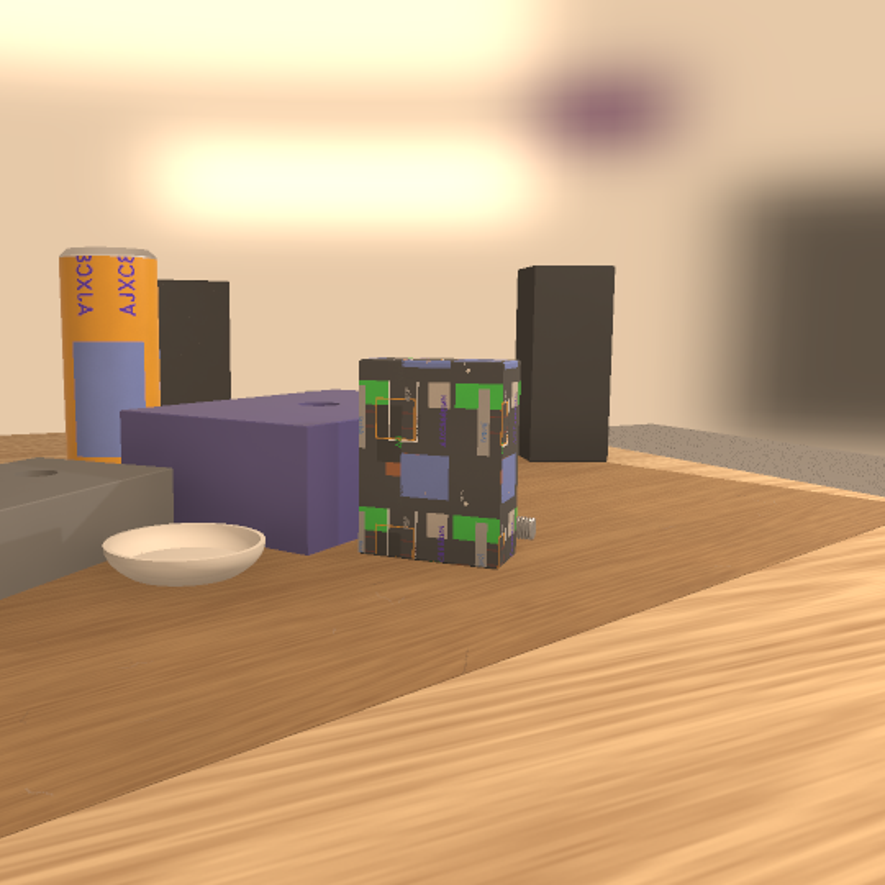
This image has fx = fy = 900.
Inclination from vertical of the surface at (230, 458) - 0 deg
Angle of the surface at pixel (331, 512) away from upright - 0 deg
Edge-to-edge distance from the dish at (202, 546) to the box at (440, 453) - 4.0 cm
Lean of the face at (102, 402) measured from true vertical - 0 deg
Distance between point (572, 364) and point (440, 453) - 28.6 cm
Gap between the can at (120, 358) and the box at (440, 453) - 17.3 cm
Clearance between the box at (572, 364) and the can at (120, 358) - 24.7 cm
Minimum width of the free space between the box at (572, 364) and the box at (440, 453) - 24.6 cm
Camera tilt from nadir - 82 deg
